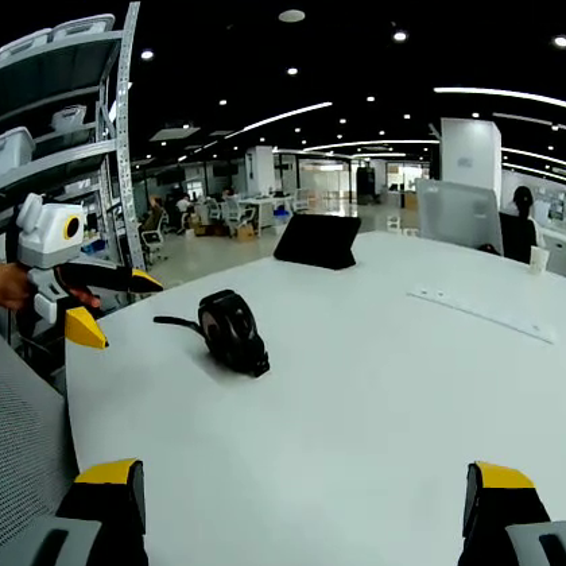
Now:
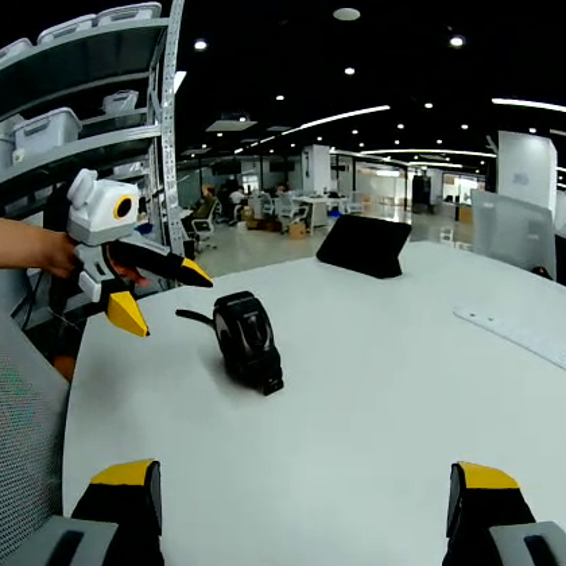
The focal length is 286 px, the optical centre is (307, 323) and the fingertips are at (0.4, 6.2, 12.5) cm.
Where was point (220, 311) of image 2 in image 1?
[207, 309]
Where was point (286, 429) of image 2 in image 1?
[273, 417]
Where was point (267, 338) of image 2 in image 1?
[251, 327]
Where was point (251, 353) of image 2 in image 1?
[239, 341]
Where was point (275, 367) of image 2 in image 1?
[261, 352]
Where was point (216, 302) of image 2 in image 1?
[201, 302]
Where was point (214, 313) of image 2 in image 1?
[201, 312]
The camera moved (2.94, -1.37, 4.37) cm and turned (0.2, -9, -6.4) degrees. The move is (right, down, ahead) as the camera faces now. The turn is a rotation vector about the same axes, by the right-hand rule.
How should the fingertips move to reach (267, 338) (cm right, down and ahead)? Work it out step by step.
In image 1: (251, 327)
Lens distortion: small
Corrected for the turn = (251, 327) rotated by (-0.2, 9, 6.4) degrees = (296, 324)
Disparity in x = 296 - 267 = 29 px
Pixels from centre = 296 - 307 = -11 px
Depth = (focal length · move right - pixels from centre · move ahead) / disparity = (286 · 2.94 - (-11) · 4.37) / 29 = (840.84 - (-48.07)) / 29 = 888.91 / 29 = 30.7 cm
Right of the camera = (x - centre x) · depth / focal length = (267 - 307) · 30.7 / 286 = -4.3 cm
Down from the camera = (y - centre y) · depth / focal length = (338 - 323) · 30.7 / 286 = 1.6 cm
Offset = (right, down, depth) - fingertips = (-4.3, 1.6, 30.7) - (0.4, 6.2, 12.5) = (-4.7, -4.6, 18.2) cm
Would closing now pinch that exact spot? no
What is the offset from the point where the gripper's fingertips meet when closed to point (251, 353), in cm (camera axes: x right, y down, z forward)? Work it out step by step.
In image 1: (239, 341)
Lens distortion: small
Corrected for the turn = (239, 341) rotated by (-0.2, 9, 6.4) degrees = (283, 337)
Disparity in x = 283 - 251 = 32 px
Pixels from centre = 283 - 307 = -24 px
Depth = (focal length · move right - pixels from centre · move ahead) / disparity = (286 · 2.94 - (-24) · 4.37) / 32 = (840.84 - (-104.88)) / 32 = 945.72 / 32 = 29.6 cm
Right of the camera = (x - centre x) · depth / focal length = (251 - 307) · 29.6 / 286 = -5.8 cm
Down from the camera = (y - centre y) · depth / focal length = (353 - 323) · 29.6 / 286 = 3.1 cm
Offset = (right, down, depth) - fingertips = (-5.8, 3.1, 29.6) - (0.4, 6.2, 12.5) = (-6.2, -3.1, 17.1) cm
Would closing now pinch that exact spot? no
